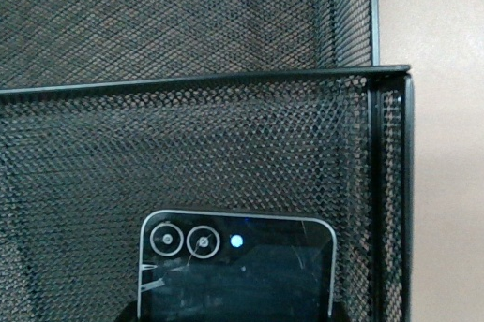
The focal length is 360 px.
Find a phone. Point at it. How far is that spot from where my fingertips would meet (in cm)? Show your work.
Where the fingertips would meet: at (238, 316), depth ~ 16.4 cm
Phone: at (234, 310), depth ~ 14.3 cm
Forward = object depth - fingertip depth = 14.3 - 16.4 = -2.1 cm
Right of the fingertips ~ 0.0 cm
Down from the fingertips ~ -1.0 cm
Straight-line distance = sqrt(forward**2 + right**2 + down**2) = sqrt((-2.1)**2 + 0.0**2 + (-1.0)**2) = 2.3 cm
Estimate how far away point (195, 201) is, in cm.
27.8
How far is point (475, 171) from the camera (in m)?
0.29
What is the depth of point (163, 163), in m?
0.27
